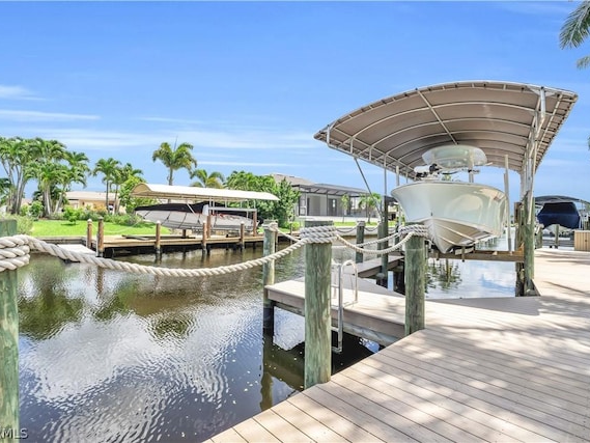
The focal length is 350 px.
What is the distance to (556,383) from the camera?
3128 millimetres

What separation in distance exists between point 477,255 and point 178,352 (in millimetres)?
7578

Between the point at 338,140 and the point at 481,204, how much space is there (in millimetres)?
3557

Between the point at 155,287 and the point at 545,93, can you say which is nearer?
the point at 545,93

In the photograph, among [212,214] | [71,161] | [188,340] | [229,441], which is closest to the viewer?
[229,441]

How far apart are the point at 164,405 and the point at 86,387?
4.19 feet

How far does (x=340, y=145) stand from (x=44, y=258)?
14567mm

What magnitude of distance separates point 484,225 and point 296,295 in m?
4.36

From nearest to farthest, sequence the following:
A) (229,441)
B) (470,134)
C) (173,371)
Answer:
1. (229,441)
2. (173,371)
3. (470,134)

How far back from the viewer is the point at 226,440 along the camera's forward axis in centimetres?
239

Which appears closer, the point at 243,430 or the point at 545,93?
the point at 243,430

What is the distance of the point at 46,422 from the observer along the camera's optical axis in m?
4.11

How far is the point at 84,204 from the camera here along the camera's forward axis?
175 feet

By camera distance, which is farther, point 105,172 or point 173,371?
point 105,172

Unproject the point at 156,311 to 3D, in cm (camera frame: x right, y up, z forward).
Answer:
(-342, -222, 859)

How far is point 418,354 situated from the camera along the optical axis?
375 centimetres

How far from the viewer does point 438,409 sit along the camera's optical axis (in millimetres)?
2716

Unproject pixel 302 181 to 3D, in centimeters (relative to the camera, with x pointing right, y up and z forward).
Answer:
(100, 582, 5082)

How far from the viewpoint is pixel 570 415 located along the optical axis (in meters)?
2.62

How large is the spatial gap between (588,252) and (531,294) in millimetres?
9948

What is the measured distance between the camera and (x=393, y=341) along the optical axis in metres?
4.72

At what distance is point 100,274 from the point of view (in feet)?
42.2

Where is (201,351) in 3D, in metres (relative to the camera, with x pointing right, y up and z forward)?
(-1.66, -2.30, 6.22)
